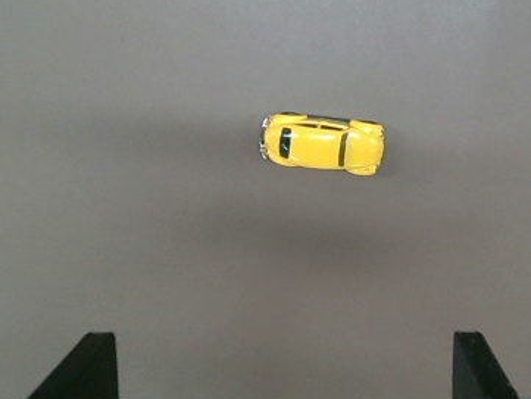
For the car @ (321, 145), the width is 0.044 m.
